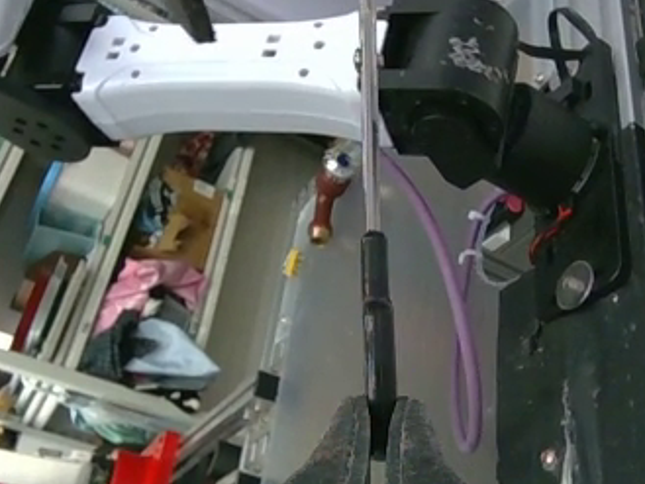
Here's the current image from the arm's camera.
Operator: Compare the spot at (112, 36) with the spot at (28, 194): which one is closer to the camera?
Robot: the spot at (112, 36)
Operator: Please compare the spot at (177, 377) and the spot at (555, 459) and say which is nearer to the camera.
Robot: the spot at (555, 459)
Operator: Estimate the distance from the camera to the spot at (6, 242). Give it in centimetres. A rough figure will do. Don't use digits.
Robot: two hundred twenty-six centimetres
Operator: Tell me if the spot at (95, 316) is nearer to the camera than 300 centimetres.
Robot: yes
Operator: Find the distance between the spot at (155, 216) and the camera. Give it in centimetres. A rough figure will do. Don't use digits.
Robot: two hundred thirty-six centimetres
